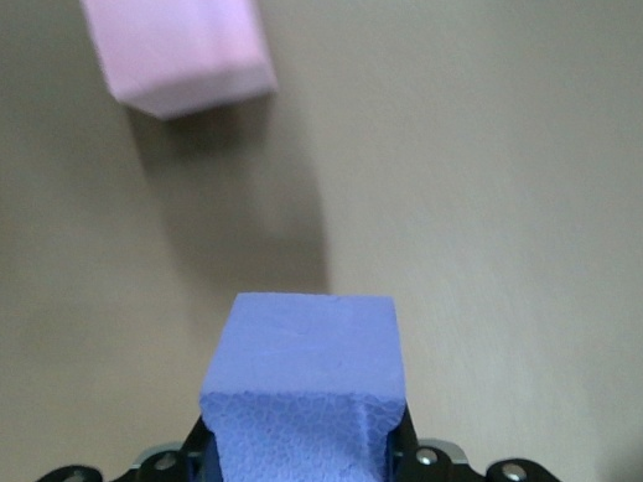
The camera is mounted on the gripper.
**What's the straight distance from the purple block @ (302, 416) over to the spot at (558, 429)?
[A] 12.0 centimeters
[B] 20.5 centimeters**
B

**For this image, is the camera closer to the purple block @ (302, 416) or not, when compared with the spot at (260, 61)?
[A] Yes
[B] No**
A

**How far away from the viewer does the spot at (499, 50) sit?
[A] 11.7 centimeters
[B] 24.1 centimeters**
B

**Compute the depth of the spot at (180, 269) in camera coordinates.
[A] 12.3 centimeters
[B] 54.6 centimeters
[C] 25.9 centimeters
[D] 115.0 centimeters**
C

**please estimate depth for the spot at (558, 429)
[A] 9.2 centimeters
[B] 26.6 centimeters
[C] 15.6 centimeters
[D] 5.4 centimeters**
B

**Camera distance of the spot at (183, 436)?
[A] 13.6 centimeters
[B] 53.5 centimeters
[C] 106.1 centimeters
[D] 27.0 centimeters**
D

